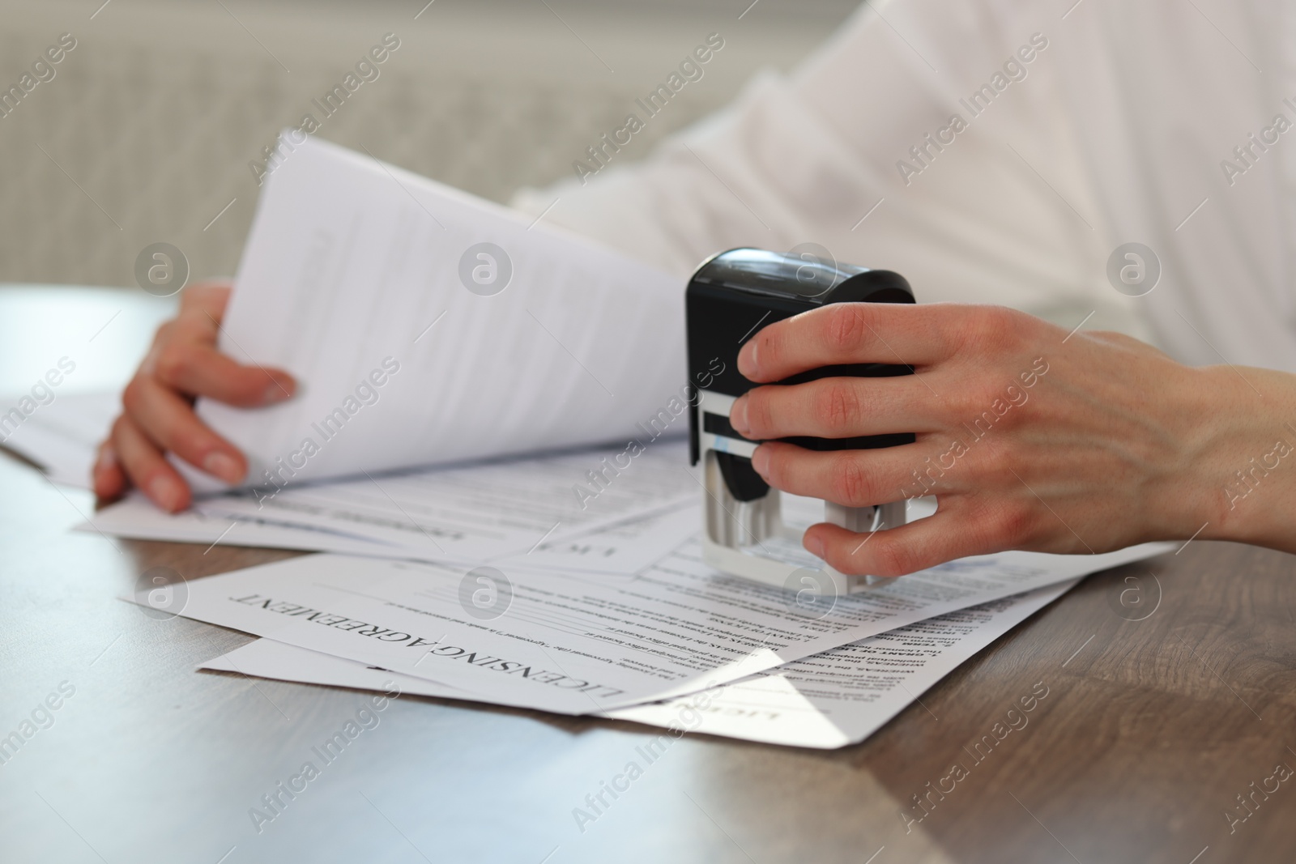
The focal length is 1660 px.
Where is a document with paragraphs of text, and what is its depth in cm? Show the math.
Location: (594, 618)
Endpoints: (181, 610), (1161, 548)
Size in pixels = √((1161 - 181)² + (610 - 548)²) = 982 px
Physical size ≈ 30.2 cm
Distance from the camera = focal length × physical size / size in pixels = 1660 × 30.2 / 982 = 51.1 cm
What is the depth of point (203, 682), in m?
0.465
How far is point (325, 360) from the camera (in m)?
0.663
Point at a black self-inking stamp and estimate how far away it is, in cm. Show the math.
Location: (719, 384)
Endpoints: (766, 580), (774, 254)
Size in pixels = √((774 - 766)² + (580 - 254)²) = 326 px
Physical size ≈ 10.4 cm
Distance from the camera = focal length × physical size / size in pixels = 1660 × 10.4 / 326 = 53.0 cm
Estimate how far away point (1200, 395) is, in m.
0.534
